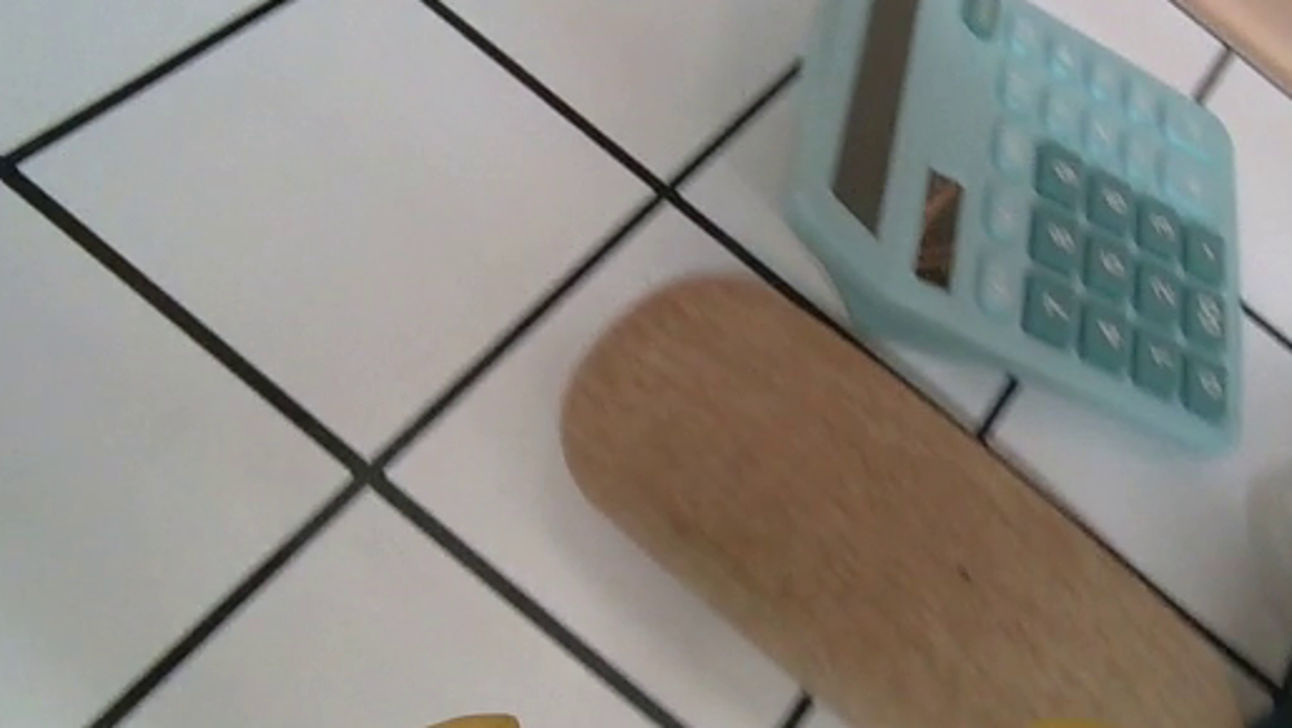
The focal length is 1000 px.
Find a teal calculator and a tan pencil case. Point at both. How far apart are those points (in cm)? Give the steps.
Teal calculator: pixel (1017, 171), depth ≈ 25.5 cm
Tan pencil case: pixel (891, 548), depth ≈ 18.7 cm
Gap in the image plane ≈ 9.6 cm
Depth gap = 25.5 - 18.7 = 6.8 cm
Total distance = √(gap in the image plane² + depth gap²) = √(9.6² + 6.8²) = 11.8 cm
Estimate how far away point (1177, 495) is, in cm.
25.9
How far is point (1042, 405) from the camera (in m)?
0.258
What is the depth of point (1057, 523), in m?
0.203
